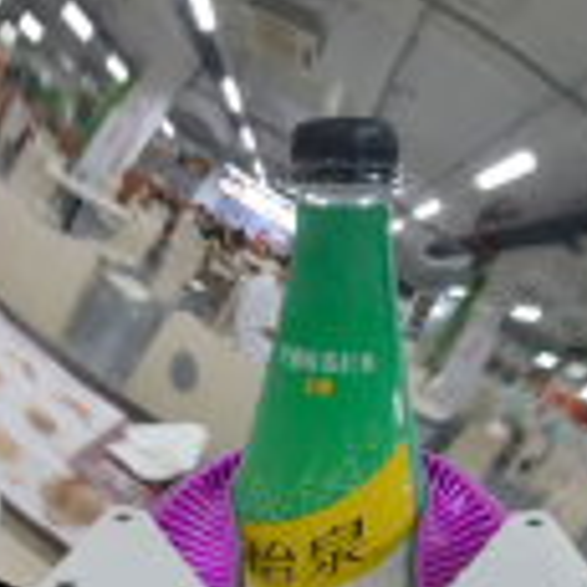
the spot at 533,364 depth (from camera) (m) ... 6.81
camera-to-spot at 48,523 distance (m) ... 0.27
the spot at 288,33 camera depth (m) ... 3.72
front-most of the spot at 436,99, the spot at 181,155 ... spot at 436,99
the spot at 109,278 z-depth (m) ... 2.53
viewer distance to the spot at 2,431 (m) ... 0.33
